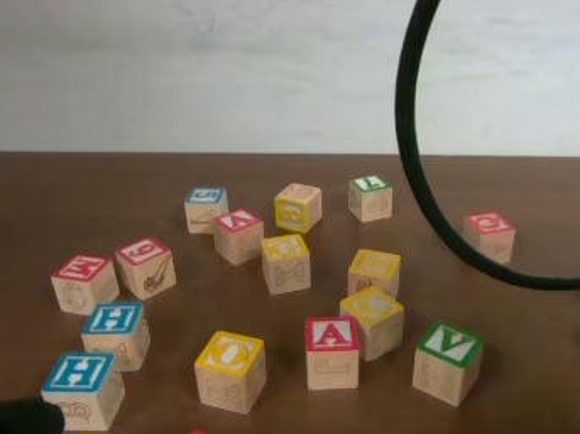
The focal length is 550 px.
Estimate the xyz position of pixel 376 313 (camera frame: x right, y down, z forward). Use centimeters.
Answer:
(5.3, 5.9, 33.4)

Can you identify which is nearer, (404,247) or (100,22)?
(404,247)

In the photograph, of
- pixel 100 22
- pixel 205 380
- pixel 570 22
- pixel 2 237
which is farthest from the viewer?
pixel 100 22

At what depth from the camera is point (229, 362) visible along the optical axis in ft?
0.99

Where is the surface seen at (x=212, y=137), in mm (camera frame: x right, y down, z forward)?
(-86, -89, 628)

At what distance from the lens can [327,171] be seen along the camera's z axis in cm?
58.6

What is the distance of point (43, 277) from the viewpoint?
43.8 cm

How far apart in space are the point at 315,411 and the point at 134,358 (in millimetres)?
114

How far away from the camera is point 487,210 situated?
0.50 m

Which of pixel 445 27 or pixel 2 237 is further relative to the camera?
pixel 445 27

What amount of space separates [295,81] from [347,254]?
0.741 ft

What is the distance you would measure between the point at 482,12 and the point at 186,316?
40.3 cm

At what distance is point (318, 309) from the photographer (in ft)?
1.26

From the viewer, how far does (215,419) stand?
30.7cm

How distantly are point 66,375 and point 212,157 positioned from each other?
363mm

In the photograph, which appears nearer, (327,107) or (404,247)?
(404,247)

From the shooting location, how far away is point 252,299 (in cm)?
40.1

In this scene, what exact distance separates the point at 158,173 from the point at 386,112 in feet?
0.83

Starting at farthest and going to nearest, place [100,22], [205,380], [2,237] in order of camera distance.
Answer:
[100,22]
[2,237]
[205,380]

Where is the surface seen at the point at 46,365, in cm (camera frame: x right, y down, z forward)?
(-15.1, 9.3, 35.1)

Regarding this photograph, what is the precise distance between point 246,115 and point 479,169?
0.26 m

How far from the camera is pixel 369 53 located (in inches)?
22.12

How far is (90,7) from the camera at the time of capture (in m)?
0.57
